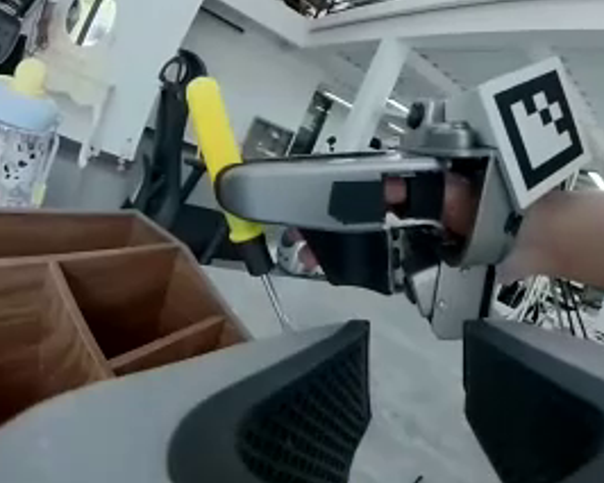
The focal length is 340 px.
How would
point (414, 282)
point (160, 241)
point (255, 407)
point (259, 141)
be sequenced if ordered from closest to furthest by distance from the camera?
point (255, 407)
point (414, 282)
point (160, 241)
point (259, 141)

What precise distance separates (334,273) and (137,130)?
3.69 m

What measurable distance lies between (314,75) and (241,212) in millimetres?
5798

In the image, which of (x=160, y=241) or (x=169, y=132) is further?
(x=169, y=132)

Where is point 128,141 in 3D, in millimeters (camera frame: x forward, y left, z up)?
(3345, 1751, 894)

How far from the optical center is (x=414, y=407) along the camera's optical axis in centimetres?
47.0

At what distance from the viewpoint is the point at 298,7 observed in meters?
4.70

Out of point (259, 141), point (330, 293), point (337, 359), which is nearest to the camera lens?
point (337, 359)

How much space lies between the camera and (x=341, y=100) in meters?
5.34

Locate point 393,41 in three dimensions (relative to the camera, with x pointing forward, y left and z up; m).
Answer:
(3.011, -0.849, 2.025)

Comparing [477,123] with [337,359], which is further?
[477,123]

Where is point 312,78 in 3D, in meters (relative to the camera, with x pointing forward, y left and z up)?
(5.321, -0.061, 2.663)

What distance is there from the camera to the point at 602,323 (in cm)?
188.7

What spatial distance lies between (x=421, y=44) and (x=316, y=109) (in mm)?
2709

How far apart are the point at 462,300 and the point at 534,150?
92 millimetres

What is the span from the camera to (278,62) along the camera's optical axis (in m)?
5.12

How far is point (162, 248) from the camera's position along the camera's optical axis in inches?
9.53

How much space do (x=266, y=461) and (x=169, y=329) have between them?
0.21 meters

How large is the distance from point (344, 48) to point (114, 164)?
120.72 inches

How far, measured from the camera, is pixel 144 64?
304.2 centimetres

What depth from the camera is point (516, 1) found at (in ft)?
5.72

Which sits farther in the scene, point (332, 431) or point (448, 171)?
point (448, 171)

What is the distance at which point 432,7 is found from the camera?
248.4 centimetres
